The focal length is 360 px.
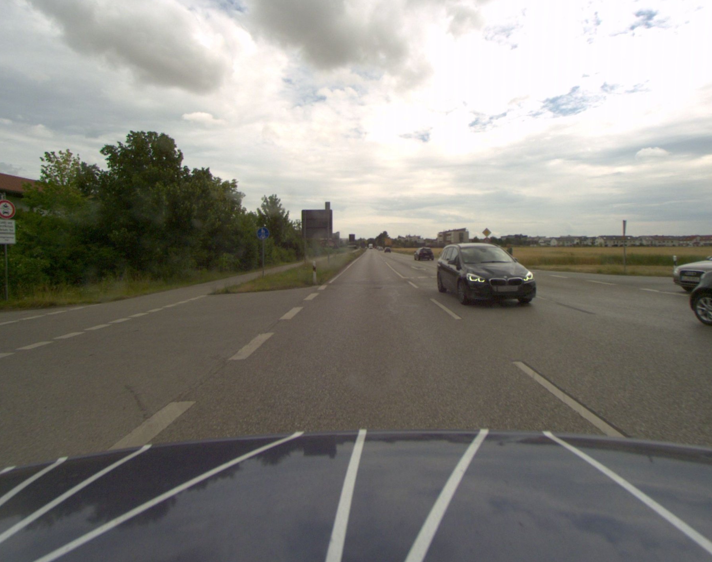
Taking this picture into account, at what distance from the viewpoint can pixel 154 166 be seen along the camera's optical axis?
19036 mm

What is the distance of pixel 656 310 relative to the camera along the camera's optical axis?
8441 millimetres

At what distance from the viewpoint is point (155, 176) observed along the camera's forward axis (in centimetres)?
1910

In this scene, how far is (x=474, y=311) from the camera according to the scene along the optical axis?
904 cm

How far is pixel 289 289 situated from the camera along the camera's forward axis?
14.7 m

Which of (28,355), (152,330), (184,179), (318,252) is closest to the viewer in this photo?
(28,355)

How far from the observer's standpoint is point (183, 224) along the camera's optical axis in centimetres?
1892

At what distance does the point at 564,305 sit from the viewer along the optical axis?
9489 millimetres

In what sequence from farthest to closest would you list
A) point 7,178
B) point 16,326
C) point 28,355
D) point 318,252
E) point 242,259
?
point 318,252, point 7,178, point 242,259, point 16,326, point 28,355

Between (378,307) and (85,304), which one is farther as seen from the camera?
(85,304)

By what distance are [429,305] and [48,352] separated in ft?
27.2

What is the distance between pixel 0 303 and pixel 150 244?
6916 millimetres

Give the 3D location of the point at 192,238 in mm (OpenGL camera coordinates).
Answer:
(-9712, 2584, -21456)

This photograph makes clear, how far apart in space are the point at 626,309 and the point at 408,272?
49.1 feet

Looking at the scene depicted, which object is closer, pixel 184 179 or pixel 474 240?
pixel 184 179

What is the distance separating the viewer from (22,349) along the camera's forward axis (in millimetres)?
6723

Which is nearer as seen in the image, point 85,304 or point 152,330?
point 152,330

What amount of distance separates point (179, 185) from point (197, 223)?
2208 millimetres

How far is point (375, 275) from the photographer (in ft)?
69.3

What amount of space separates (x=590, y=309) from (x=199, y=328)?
30.9ft

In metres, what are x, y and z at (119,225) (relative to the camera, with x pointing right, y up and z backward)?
(-11.80, 2.80, -18.02)

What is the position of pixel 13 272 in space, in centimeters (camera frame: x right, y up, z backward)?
(-1114, 32, -1194)

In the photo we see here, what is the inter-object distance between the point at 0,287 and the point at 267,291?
810cm
